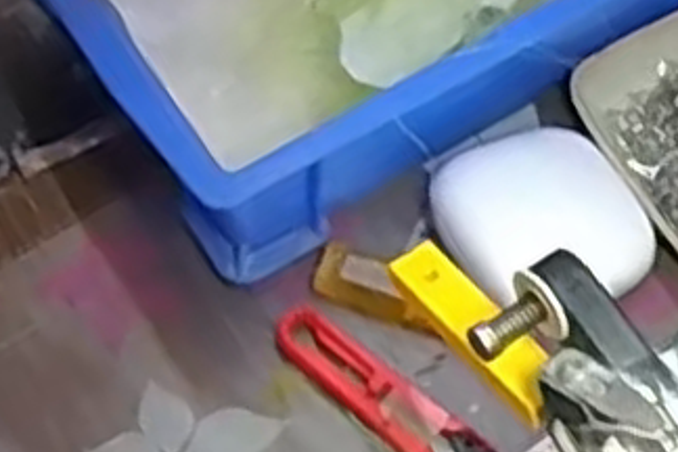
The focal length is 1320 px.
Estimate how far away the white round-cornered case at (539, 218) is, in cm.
44.4
